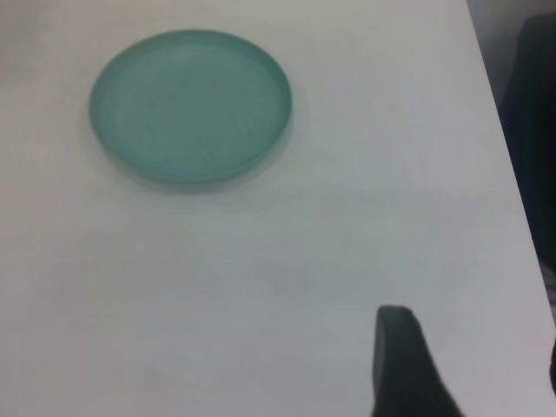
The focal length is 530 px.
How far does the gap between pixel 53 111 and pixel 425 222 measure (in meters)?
0.40

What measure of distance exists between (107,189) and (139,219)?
0.05m

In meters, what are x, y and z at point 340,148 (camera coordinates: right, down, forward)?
(0.070, -0.066, 0.545)

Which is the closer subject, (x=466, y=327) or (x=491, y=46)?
(x=466, y=327)

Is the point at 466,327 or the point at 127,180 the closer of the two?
the point at 466,327

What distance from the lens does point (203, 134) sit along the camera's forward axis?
543 mm

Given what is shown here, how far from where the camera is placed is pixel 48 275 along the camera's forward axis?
46.2cm

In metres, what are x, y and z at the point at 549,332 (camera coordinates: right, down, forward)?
(0.233, 0.101, 0.450)

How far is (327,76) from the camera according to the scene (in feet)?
1.96

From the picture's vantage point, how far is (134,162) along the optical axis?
52.2 centimetres

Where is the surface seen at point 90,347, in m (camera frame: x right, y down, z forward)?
(-0.148, 0.109, 0.431)

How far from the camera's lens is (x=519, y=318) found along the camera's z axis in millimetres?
455

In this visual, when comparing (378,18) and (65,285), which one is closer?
(65,285)

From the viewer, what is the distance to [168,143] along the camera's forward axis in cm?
53.5

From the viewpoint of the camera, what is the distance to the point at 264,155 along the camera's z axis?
0.52 m

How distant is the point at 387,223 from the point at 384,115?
13.5 centimetres

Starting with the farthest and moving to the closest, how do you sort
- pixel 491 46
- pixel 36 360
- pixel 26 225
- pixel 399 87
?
pixel 491 46, pixel 399 87, pixel 26 225, pixel 36 360

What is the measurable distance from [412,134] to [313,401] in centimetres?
29.4

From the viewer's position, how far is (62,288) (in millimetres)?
456

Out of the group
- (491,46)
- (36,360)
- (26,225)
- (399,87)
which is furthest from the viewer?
(491,46)

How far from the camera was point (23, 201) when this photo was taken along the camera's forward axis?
0.50 m

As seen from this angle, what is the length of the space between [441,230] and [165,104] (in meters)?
0.31

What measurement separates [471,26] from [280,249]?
0.39m
